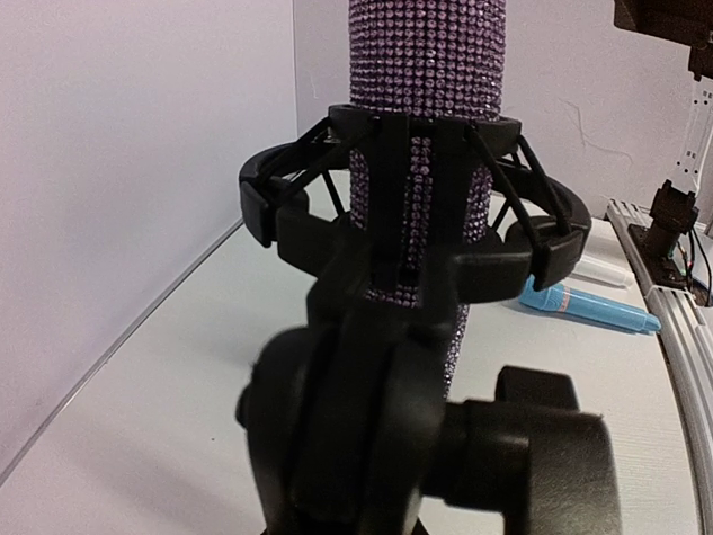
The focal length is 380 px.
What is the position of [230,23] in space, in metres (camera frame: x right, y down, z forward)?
(-0.210, -0.411, 0.531)

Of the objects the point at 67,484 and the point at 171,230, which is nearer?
the point at 67,484

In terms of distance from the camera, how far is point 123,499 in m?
0.269

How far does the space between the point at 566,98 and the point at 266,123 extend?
62.1 cm

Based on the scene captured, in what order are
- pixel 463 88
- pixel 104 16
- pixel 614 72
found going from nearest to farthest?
pixel 463 88 → pixel 104 16 → pixel 614 72

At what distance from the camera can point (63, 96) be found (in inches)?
11.79

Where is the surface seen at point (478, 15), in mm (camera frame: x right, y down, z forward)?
(28, -56, 70)

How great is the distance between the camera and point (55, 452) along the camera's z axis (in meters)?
0.292

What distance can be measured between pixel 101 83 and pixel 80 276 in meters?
0.232

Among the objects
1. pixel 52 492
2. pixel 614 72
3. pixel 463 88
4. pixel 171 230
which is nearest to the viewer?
pixel 463 88

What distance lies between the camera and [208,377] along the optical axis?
399mm

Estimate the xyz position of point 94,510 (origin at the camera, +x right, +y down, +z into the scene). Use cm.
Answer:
(-24.6, 23.3, 25.3)

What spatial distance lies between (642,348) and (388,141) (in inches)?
21.21

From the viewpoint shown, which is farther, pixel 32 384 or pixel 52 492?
pixel 32 384

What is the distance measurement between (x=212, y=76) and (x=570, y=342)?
65.7 centimetres

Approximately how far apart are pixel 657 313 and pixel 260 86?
2.669 feet

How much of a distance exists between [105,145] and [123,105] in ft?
0.187

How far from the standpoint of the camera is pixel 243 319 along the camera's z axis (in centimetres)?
47.6

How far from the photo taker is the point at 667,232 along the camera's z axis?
0.533 meters

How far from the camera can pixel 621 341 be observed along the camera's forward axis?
0.436 meters

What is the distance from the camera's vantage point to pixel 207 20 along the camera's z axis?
48.0 centimetres

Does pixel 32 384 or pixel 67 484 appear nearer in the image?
pixel 67 484

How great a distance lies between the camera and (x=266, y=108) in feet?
2.360
